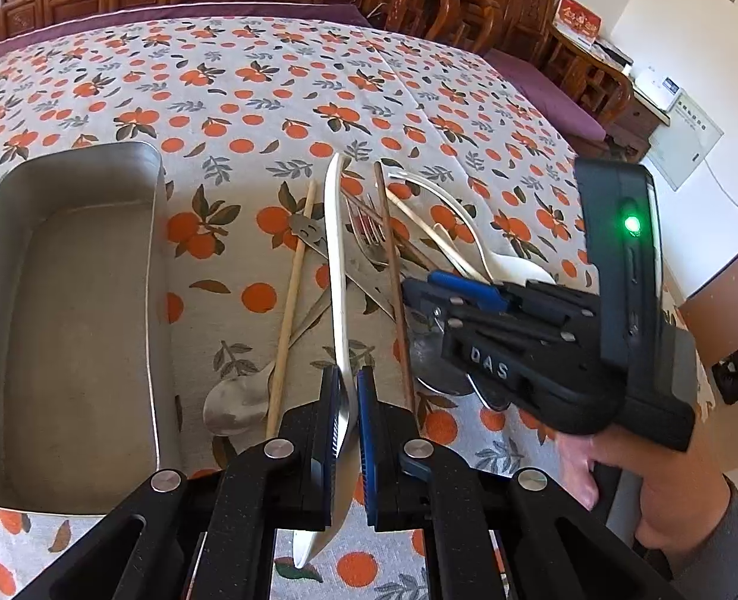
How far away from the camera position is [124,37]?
14.07 inches

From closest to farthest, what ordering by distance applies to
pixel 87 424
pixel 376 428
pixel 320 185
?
pixel 376 428, pixel 87 424, pixel 320 185

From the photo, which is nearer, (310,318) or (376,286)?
(310,318)

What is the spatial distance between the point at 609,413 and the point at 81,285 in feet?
0.919

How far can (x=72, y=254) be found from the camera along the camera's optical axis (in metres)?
0.181

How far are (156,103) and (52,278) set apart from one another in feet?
0.714

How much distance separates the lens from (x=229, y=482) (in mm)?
68

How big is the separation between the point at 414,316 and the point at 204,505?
0.614 feet

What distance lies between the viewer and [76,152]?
16.4 cm

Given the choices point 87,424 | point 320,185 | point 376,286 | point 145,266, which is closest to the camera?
point 87,424

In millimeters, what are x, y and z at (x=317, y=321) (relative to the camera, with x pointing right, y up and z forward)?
(-30, -13, 216)

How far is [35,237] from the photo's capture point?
174 millimetres

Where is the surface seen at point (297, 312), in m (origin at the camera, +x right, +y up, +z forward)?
(-0.043, -0.008, 0.216)

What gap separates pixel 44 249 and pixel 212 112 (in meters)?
0.204

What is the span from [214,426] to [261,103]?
1.008 feet

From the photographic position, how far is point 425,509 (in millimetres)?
68

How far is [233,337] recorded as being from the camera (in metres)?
0.195

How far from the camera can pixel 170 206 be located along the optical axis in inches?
8.91

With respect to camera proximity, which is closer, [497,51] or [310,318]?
[310,318]

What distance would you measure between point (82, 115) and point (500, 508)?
0.435m

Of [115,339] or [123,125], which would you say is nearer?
[115,339]

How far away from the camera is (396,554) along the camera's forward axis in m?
0.157

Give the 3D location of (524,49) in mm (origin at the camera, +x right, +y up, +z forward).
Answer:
(694, 1071, 1206)
